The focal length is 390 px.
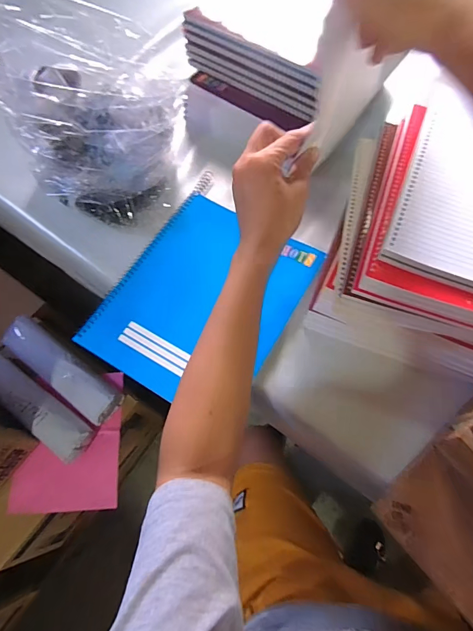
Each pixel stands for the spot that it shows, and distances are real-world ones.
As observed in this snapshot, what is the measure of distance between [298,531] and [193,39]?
2.230 feet

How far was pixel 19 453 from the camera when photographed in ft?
2.462

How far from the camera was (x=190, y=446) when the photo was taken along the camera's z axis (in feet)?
1.018

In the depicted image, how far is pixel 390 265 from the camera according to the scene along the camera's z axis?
367mm

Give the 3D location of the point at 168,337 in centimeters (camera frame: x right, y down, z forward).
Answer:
(-7.9, 2.6, 44.7)

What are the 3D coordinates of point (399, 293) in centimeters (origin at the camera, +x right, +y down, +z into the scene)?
(15.7, -2.1, 37.3)

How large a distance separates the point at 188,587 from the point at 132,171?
0.425 meters

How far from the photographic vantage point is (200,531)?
0.262m

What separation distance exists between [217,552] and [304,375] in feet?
0.701

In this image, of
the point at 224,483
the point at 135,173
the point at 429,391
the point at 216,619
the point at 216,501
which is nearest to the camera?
the point at 216,619

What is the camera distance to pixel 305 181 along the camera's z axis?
338mm

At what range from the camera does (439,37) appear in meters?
0.221

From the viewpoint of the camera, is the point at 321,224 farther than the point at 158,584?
Yes

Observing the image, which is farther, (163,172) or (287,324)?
(163,172)

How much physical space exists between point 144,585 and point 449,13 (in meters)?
0.372

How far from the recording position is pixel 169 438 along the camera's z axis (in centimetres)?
32.0

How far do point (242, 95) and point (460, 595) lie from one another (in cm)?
59.6

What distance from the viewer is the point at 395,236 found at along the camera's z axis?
0.367m

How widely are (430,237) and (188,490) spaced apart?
30.9 centimetres

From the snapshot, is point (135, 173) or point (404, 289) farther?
point (135, 173)

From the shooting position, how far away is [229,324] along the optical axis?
337mm

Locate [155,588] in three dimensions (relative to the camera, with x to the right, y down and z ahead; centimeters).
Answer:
(-4.9, 16.5, 23.4)

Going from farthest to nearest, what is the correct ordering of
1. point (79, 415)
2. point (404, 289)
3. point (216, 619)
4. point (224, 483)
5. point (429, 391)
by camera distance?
point (79, 415) > point (429, 391) > point (404, 289) > point (224, 483) > point (216, 619)
